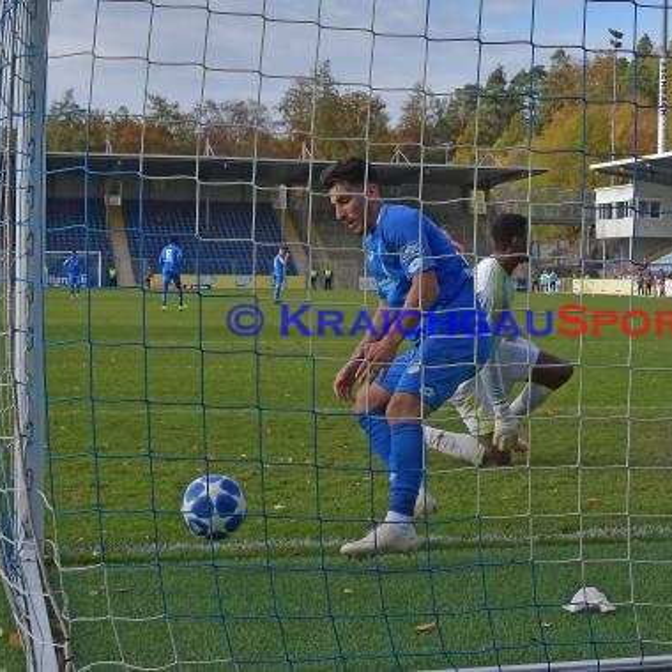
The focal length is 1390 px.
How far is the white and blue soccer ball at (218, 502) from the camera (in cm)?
562.9
